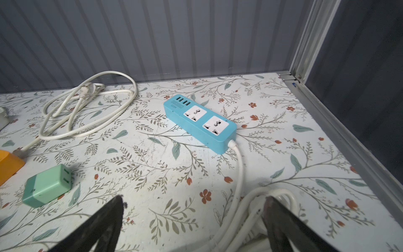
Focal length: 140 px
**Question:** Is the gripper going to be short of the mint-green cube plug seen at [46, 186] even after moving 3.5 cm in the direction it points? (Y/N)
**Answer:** Y.

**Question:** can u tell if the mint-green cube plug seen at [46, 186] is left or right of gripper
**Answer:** Left.

